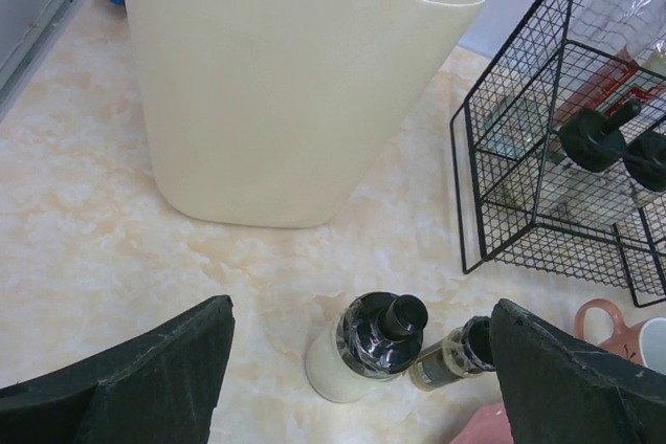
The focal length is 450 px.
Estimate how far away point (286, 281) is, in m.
0.418
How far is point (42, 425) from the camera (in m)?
0.062
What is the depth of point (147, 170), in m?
0.422
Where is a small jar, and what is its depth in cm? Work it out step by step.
Position in the image: (456, 360)
Edges: (446, 336), (459, 379)
Apparent span = √((459 − 446)² + (379 − 336)²) = 45 px
Actual span ≈ 3.6 cm
Depth = focal length × actual span ÷ apparent span = 450 × 3.6 ÷ 45 = 36.0 cm
